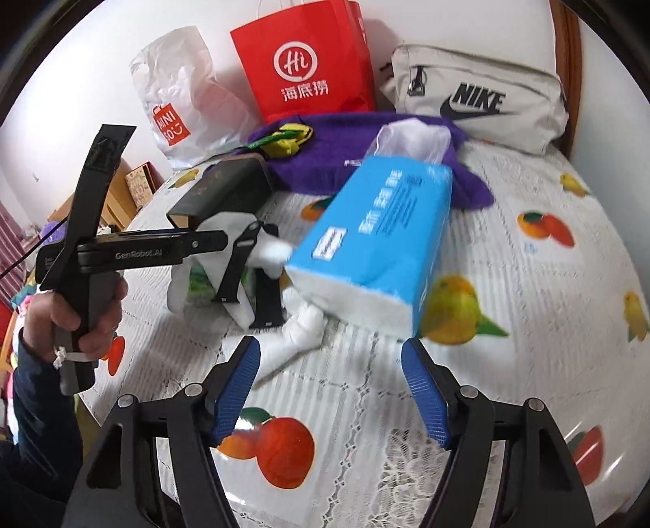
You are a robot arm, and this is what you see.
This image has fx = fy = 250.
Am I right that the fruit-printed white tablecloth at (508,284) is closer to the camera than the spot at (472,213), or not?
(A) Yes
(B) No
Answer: A
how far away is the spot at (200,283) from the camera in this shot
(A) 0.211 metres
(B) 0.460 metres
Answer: A
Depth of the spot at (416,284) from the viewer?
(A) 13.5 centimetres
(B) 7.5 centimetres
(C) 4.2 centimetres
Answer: A
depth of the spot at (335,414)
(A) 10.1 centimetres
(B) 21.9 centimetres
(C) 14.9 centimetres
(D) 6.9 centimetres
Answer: C
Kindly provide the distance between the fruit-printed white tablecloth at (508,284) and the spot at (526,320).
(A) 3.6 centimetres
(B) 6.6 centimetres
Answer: A
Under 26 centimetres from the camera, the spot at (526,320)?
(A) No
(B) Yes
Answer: B
